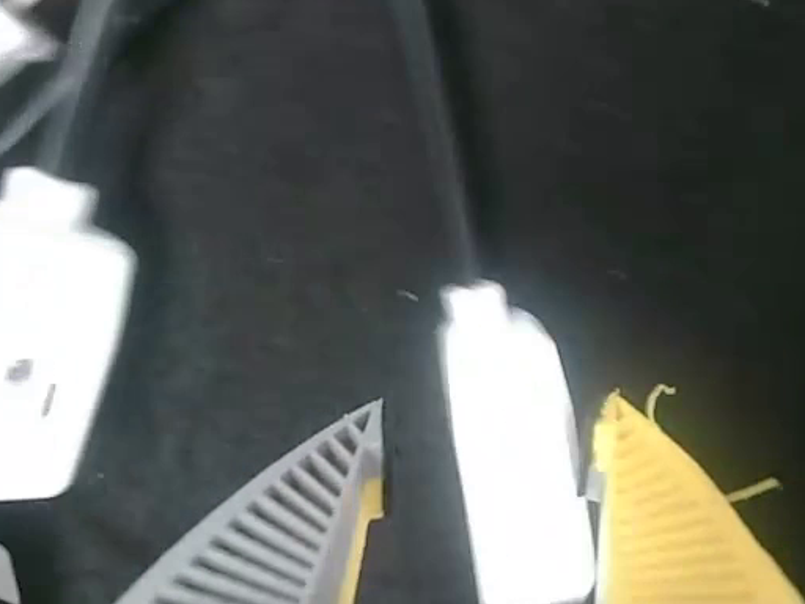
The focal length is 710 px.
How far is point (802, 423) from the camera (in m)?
0.152
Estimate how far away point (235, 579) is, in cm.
8.7
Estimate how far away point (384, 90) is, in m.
0.134
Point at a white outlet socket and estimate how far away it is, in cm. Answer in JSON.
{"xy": [41, 371], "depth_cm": 12.3}
